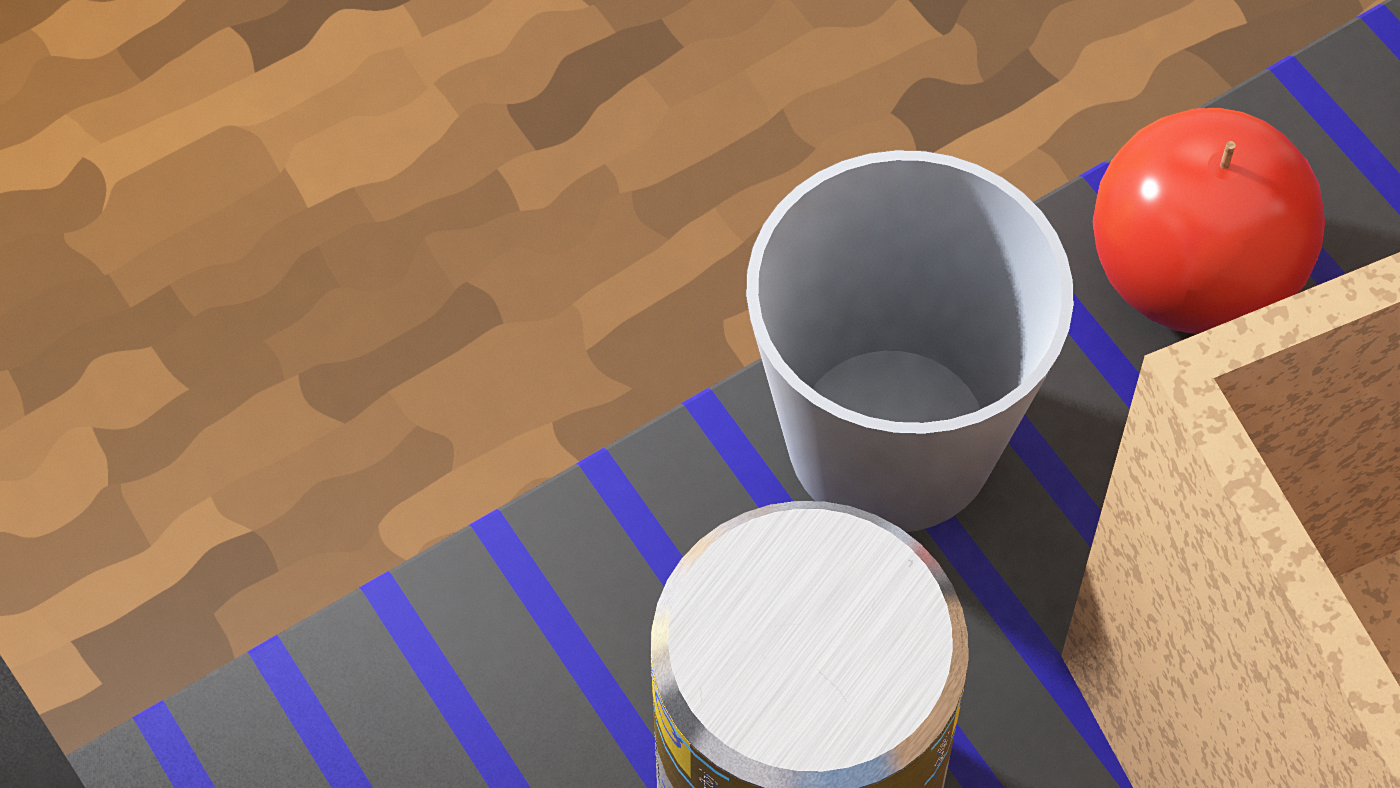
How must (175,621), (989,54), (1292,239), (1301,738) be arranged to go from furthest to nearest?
(989,54), (175,621), (1292,239), (1301,738)

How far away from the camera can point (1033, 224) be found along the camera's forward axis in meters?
0.74

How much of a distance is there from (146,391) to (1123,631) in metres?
1.19

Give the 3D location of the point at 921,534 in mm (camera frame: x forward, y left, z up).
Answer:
(795, -62, -39)

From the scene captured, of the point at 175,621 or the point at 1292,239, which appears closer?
the point at 1292,239

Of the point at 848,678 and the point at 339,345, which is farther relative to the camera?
the point at 339,345

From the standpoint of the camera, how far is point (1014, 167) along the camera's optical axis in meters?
1.89

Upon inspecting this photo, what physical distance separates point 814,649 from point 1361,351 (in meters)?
0.14

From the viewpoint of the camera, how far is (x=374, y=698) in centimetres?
77.3

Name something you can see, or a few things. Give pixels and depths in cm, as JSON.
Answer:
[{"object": "can", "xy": [807, 656], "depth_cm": 65.9}]

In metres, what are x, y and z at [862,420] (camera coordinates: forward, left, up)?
(0.716, -0.041, -0.007)

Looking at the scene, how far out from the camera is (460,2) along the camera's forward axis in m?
1.96

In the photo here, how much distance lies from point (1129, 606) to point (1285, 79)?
0.23m

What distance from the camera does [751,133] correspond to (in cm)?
190.4

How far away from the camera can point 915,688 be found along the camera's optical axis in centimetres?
65.5

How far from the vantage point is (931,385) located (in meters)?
0.81

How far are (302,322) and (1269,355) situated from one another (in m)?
1.27

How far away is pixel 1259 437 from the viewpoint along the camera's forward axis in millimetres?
668
